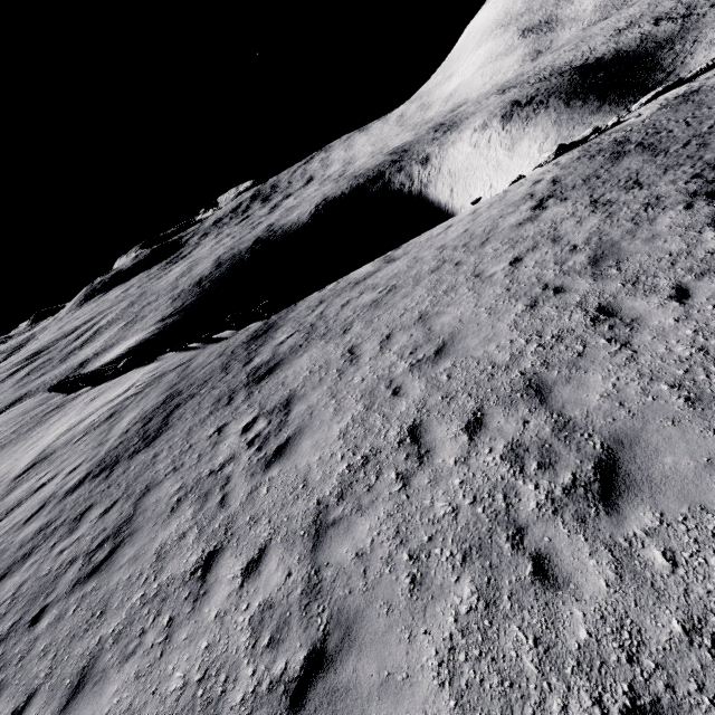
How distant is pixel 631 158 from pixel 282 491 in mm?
14626

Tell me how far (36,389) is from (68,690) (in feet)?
319

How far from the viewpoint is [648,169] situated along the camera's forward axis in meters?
10.4

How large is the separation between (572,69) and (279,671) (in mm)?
108908

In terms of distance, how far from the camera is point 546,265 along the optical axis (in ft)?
28.6

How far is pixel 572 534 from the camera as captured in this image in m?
3.92

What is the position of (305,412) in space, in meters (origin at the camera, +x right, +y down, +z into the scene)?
(-1.22, 1.30, 8.40)

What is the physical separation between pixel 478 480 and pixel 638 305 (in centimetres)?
433

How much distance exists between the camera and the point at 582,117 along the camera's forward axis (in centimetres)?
6034

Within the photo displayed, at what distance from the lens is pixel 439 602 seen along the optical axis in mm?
3982

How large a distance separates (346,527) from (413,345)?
14.9 ft

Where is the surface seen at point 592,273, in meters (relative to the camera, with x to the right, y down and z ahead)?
(4.99, -1.79, 7.59)

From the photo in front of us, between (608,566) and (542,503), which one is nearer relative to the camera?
(608,566)

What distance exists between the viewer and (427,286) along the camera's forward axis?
11.0m

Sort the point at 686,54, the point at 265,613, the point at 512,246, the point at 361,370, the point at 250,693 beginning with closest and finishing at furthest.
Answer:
the point at 250,693 → the point at 265,613 → the point at 361,370 → the point at 512,246 → the point at 686,54

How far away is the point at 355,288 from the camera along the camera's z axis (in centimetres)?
1418

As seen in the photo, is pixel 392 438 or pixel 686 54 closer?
pixel 392 438

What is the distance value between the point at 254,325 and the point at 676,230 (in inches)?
625

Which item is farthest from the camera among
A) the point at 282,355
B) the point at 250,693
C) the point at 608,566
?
the point at 282,355

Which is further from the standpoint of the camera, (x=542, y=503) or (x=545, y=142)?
(x=545, y=142)

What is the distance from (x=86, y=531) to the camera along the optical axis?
865 cm

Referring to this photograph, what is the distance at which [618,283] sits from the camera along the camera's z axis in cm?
694

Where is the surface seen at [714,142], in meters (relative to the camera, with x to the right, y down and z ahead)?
(9.83, -5.92, 9.84)
